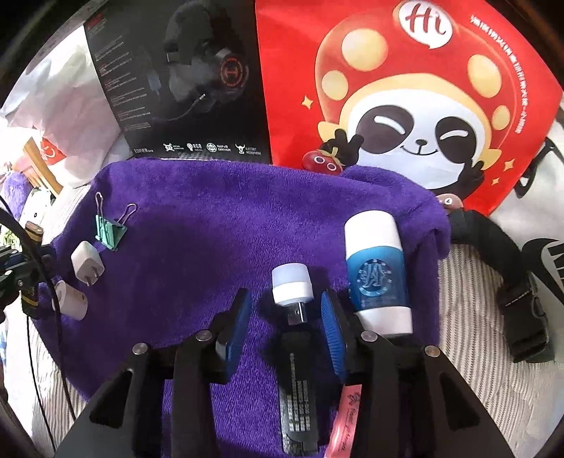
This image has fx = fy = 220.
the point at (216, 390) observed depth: 105 millimetres
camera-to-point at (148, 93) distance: 148 millimetres
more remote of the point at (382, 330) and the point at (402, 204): the point at (402, 204)
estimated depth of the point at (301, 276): 120 millimetres
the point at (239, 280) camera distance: 142 millimetres
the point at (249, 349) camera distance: 119 millimetres
